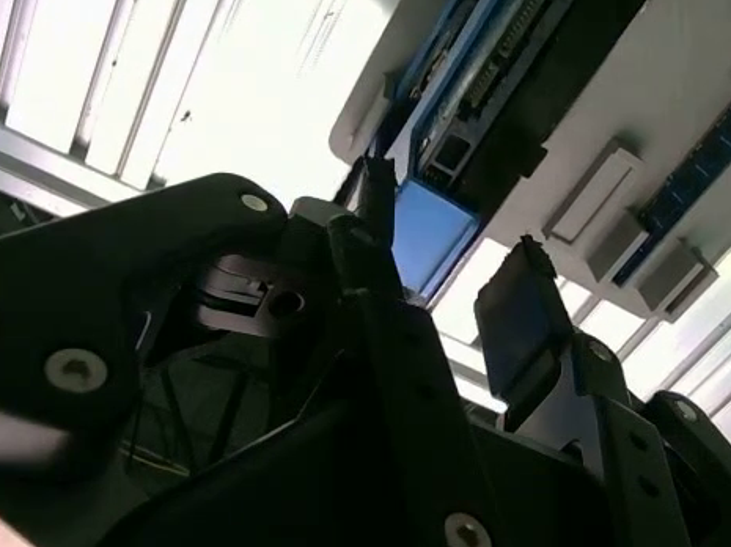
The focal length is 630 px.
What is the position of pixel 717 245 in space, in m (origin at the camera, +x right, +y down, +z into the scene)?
(0.187, -0.015, 0.319)

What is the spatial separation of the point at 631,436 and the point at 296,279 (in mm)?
58

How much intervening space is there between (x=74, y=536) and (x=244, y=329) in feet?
0.167

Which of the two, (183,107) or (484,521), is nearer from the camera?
(484,521)

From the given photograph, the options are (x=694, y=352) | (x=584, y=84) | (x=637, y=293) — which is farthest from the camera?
(x=694, y=352)

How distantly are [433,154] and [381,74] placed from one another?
0.151 metres

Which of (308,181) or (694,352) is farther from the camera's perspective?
(694,352)

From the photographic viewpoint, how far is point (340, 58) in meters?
0.288

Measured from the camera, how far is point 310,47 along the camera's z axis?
0.287m

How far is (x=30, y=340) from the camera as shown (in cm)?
6.7

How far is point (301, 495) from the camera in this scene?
7.0cm

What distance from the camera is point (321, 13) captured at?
279mm

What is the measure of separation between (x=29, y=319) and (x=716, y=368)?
1.291 feet

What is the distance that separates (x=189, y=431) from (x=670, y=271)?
3.851 feet

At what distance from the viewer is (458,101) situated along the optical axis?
144 millimetres

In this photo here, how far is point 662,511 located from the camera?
0.259 feet

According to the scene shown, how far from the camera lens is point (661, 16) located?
0.261 meters

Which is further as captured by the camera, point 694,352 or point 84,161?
point 694,352

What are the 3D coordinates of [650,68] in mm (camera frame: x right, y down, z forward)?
(129, -93, 273)

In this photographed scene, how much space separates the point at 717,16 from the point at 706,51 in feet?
0.048

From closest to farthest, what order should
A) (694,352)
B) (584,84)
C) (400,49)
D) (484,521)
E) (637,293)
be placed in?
1. (484,521)
2. (584,84)
3. (400,49)
4. (637,293)
5. (694,352)

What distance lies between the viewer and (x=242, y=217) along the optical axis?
3.99 inches

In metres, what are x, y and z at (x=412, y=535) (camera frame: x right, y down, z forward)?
(0.005, 0.026, 0.061)
